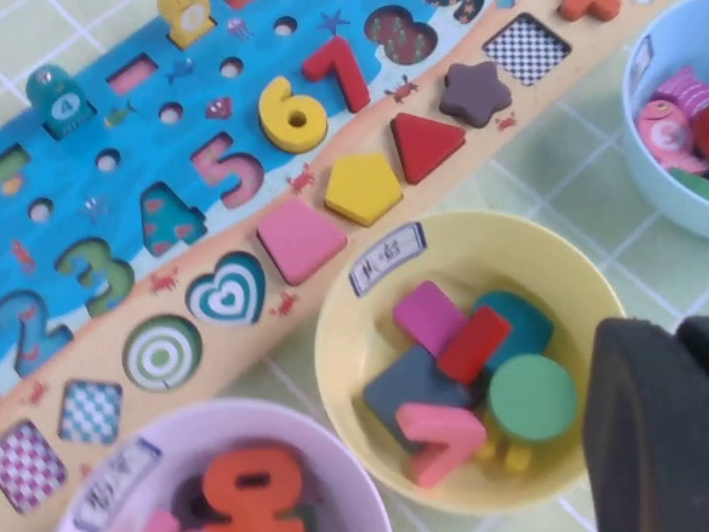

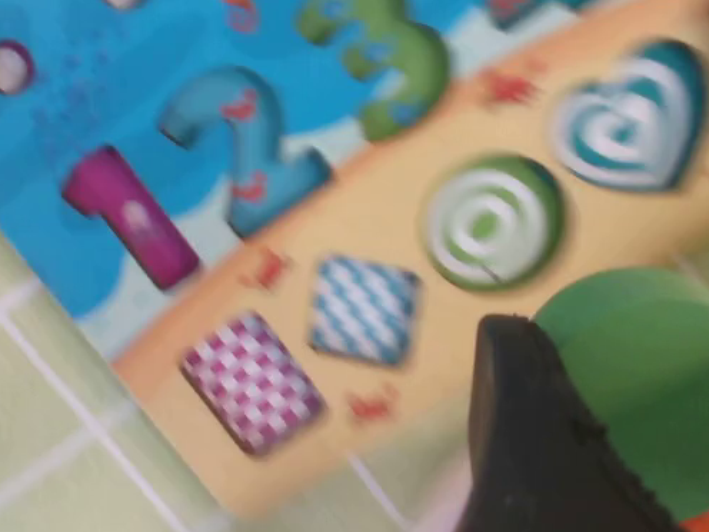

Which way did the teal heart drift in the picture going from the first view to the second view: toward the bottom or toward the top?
toward the top
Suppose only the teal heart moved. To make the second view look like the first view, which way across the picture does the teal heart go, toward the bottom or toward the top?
toward the bottom
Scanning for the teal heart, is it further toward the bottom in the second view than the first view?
no
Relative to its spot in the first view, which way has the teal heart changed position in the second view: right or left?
right
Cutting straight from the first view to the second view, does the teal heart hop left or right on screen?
right
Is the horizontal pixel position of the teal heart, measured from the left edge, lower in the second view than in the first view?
no
